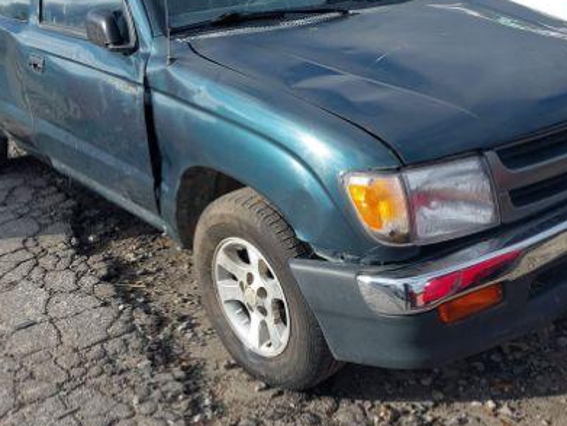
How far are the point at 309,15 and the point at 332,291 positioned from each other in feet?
4.55

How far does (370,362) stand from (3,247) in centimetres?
265

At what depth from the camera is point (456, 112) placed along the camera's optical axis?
7.87 ft

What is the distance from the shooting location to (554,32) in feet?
10.1

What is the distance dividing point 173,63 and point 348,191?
39.8 inches

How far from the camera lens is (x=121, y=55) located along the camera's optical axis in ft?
10.4

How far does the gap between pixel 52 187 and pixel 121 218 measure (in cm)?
81

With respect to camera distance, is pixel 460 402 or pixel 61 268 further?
pixel 61 268

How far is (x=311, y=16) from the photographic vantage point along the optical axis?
325cm

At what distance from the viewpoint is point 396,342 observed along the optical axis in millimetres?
2348

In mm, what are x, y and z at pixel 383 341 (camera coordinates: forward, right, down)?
(2366, 299, 382)

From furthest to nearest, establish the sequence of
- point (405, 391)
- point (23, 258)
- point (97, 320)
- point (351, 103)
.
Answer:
point (23, 258) → point (97, 320) → point (405, 391) → point (351, 103)

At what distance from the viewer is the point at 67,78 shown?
11.7 ft

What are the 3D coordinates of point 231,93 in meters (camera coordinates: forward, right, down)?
(2.65, -0.18, -0.41)

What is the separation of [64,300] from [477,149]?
2223 millimetres

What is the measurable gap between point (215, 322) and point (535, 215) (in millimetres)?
1323

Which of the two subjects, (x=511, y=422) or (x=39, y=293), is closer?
(x=511, y=422)

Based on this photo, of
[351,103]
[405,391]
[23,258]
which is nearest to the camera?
[351,103]

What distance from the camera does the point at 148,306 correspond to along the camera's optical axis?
12.0ft

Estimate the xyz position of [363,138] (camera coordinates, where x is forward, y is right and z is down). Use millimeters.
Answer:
(2293, 234, -219)

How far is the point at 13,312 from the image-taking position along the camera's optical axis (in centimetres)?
367

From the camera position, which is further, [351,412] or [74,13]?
[74,13]

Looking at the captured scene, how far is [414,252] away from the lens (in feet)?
7.62
